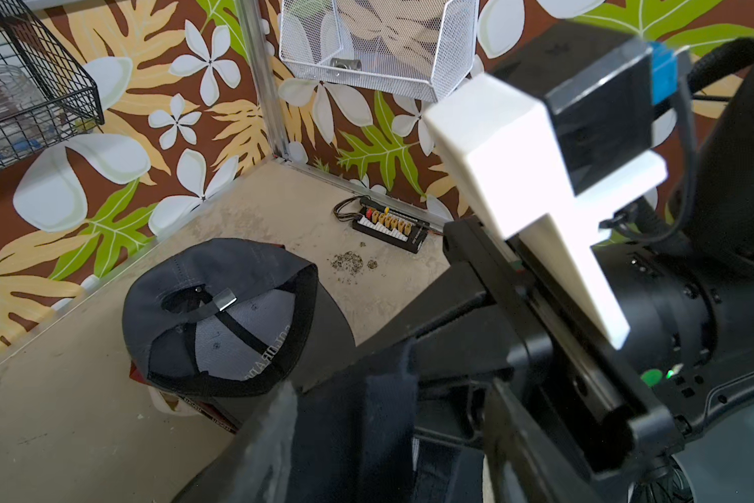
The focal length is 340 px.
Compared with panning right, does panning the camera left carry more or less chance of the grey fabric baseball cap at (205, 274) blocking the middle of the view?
more
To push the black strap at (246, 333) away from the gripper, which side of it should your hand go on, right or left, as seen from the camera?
right
